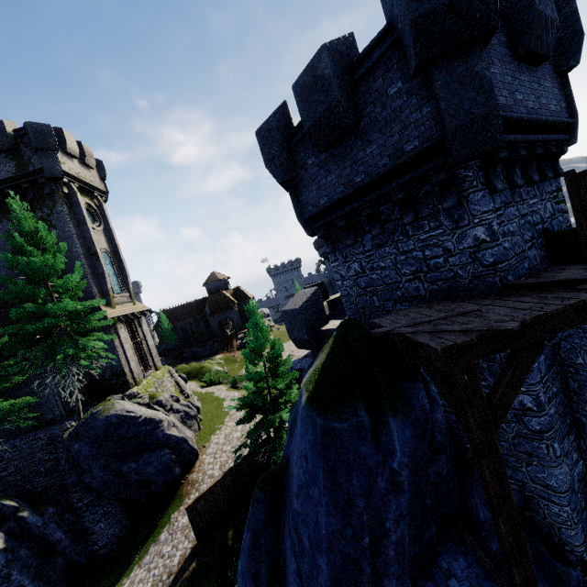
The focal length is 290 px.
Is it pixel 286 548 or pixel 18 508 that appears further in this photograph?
pixel 18 508

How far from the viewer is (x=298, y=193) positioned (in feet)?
30.9

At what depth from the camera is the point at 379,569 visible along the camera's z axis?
5566 millimetres

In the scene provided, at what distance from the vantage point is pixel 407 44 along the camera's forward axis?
5.31m

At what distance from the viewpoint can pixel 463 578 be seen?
5809 mm

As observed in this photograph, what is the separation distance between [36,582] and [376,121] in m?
25.7

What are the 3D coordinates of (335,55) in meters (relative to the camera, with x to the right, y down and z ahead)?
(0.95, -5.40, 6.66)

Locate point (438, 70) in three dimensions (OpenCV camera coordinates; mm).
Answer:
(2600, -3995, 5250)

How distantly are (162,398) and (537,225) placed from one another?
78.4ft

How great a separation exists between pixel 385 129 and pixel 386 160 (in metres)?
0.63

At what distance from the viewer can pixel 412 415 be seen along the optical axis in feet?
19.6

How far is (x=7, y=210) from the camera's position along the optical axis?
21.1 metres

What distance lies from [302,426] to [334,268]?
497 cm

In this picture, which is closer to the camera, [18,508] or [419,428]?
[419,428]

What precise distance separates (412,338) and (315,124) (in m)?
5.73

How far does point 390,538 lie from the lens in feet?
18.2

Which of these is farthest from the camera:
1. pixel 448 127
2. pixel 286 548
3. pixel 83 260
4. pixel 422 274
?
pixel 83 260

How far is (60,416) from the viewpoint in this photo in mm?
18984

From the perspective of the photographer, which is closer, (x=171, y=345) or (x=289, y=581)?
(x=289, y=581)

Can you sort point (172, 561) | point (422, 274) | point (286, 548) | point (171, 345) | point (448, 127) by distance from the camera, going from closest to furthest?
point (448, 127), point (422, 274), point (286, 548), point (172, 561), point (171, 345)

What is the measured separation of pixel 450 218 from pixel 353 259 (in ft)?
10.2

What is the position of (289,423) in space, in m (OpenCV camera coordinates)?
(-0.17, 5.22, 11.81)

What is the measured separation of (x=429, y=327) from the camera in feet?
16.7
